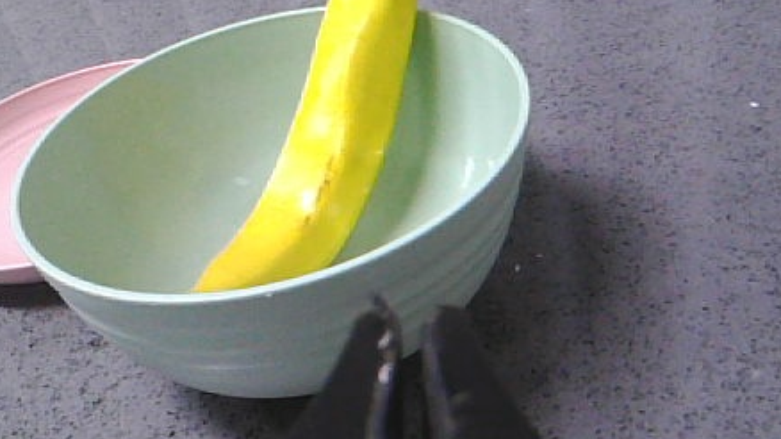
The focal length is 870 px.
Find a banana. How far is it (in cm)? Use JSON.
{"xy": [304, 216], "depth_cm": 36.0}
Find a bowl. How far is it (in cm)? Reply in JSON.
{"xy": [148, 175], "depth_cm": 39.6}
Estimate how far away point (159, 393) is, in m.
0.36
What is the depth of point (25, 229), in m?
0.31
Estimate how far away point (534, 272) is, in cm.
38.0
